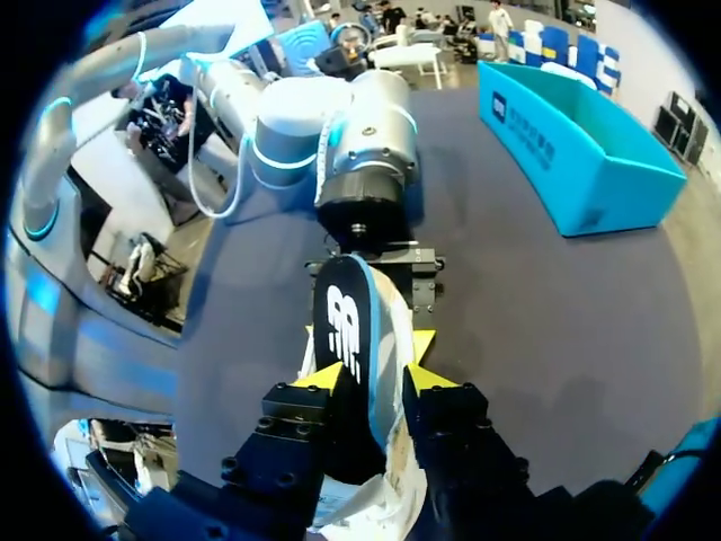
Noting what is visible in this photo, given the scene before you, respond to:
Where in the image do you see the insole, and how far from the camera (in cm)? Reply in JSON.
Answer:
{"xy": [346, 328], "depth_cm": 12.7}

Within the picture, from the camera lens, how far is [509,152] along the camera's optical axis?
0.337 m

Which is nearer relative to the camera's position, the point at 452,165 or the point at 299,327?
the point at 299,327

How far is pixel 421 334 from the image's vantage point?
192 mm

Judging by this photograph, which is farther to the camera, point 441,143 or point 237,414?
point 441,143

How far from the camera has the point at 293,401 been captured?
0.077 metres

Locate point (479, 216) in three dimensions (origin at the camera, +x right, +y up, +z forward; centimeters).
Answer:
(13.9, 8.1, 29.2)

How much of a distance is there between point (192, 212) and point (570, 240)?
300.1 centimetres

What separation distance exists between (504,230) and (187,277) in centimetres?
227.2

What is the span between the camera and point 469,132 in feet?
1.275

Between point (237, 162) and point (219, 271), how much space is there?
4.193 ft

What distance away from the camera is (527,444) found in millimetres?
157

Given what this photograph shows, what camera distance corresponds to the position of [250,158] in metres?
0.286

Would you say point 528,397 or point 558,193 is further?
point 558,193

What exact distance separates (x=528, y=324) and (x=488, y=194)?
0.638 feet

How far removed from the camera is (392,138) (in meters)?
0.215

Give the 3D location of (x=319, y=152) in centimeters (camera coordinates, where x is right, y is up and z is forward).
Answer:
(-6.5, 14.3, 24.0)

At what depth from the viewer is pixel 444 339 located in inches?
9.18
